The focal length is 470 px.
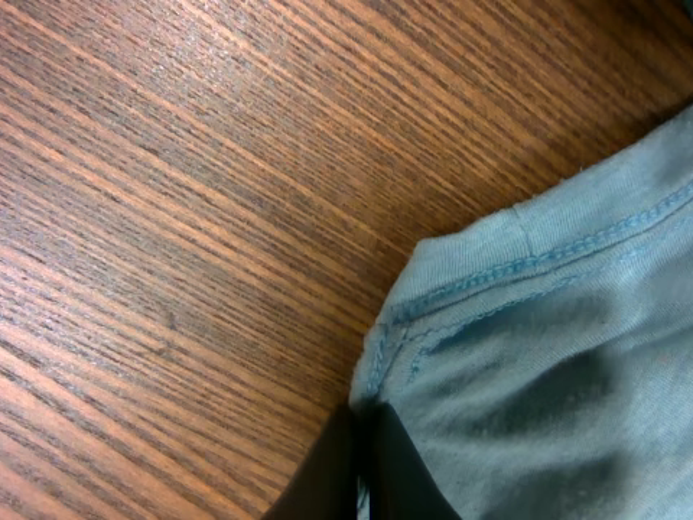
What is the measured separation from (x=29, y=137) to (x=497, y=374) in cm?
9.9

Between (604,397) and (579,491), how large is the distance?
0.080 ft

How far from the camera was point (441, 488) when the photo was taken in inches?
4.02

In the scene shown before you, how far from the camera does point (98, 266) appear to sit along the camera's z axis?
3.54 inches

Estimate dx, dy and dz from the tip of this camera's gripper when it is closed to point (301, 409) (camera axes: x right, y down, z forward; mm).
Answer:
(-13, -3, 2)

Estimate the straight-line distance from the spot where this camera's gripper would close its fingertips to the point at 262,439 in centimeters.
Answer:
2.1

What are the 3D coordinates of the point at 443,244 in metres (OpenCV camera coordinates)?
(0.019, -0.003, 0.091)

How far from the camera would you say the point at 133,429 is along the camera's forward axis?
0.318ft

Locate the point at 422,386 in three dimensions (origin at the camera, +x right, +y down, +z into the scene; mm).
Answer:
(16, 26, 96)

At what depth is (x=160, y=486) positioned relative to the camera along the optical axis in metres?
0.10

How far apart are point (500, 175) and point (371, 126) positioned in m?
0.03

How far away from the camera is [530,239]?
91 mm

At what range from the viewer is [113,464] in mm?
98

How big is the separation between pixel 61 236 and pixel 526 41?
93 mm

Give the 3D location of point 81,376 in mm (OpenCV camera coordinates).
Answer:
(-52, 23, 94)

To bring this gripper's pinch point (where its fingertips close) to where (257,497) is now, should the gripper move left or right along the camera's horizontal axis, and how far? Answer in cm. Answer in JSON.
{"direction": "left", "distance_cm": 2.2}

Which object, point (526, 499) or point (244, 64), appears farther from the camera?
point (526, 499)

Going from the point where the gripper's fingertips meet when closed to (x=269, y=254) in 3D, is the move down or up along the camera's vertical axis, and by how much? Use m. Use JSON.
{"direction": "up", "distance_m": 0.035}

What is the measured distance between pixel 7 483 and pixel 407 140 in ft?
0.35

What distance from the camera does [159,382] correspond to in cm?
9.5

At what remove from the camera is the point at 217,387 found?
0.10 m

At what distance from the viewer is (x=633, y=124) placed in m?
0.09

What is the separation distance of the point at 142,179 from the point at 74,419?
0.167 feet
